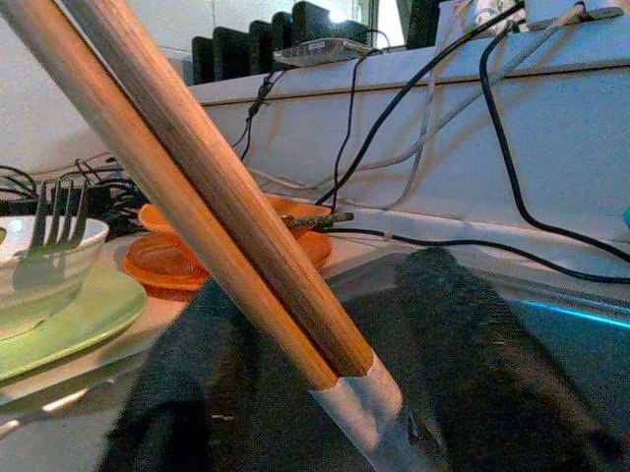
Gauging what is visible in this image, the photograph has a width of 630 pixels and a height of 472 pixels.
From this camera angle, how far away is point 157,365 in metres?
0.065

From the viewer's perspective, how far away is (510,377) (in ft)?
0.197

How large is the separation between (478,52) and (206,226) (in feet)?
1.354

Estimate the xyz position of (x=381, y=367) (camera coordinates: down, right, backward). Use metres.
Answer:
(0.032, 0.016, -0.092)

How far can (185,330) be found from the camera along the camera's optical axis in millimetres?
73

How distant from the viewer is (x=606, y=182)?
35.4 centimetres

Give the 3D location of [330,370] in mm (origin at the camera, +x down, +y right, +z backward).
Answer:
(31, 4, -87)

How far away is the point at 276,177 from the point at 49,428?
50.9cm

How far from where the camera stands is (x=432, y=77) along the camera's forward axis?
0.420 metres

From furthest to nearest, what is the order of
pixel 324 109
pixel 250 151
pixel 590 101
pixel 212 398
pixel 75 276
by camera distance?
1. pixel 250 151
2. pixel 324 109
3. pixel 590 101
4. pixel 75 276
5. pixel 212 398

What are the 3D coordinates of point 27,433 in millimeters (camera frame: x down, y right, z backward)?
(97, -137, -190)

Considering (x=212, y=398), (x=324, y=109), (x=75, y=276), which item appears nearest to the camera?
(x=212, y=398)

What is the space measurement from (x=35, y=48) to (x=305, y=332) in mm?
70

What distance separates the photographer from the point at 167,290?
345mm

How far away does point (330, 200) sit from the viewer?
0.568 meters

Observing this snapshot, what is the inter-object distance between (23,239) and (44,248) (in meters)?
0.097

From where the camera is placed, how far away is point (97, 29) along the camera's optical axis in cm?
6.6

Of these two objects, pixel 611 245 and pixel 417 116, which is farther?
pixel 417 116

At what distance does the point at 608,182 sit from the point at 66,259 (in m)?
0.439

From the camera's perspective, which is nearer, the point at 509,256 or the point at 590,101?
the point at 590,101

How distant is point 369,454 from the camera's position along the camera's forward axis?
0.093 metres

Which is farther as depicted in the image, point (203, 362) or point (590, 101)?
point (590, 101)
